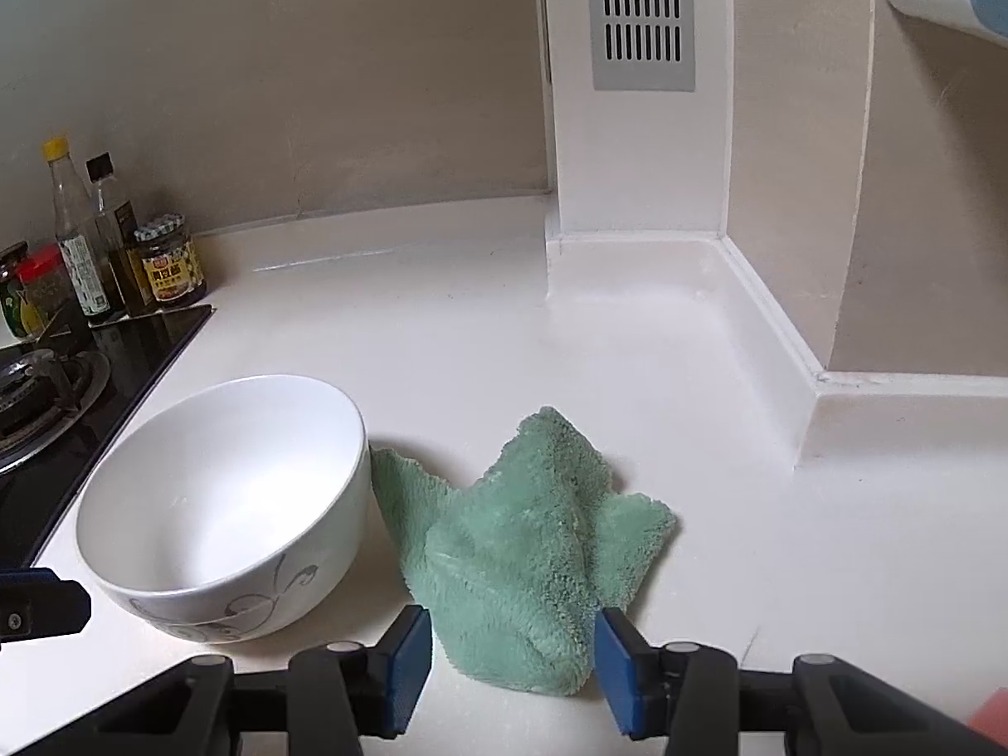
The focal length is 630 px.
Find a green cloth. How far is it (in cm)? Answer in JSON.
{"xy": [513, 561], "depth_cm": 25.6}
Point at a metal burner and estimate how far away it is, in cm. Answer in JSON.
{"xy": [39, 396], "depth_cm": 42.9}
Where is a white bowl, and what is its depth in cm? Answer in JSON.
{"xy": [223, 519], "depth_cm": 31.4}
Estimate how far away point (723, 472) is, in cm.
34.3
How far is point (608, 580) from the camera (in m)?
0.274
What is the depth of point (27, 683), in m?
0.251
